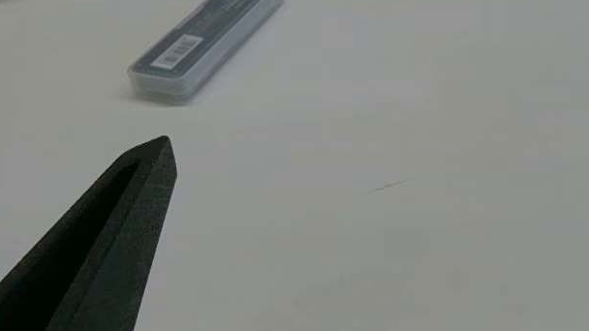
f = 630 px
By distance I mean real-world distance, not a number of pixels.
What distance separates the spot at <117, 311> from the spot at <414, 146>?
10.0 inches

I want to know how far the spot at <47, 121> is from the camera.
15.1 inches

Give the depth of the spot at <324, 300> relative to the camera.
10.6 inches

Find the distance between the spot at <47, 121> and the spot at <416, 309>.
9.7 inches

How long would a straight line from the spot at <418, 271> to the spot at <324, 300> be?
1.7 inches

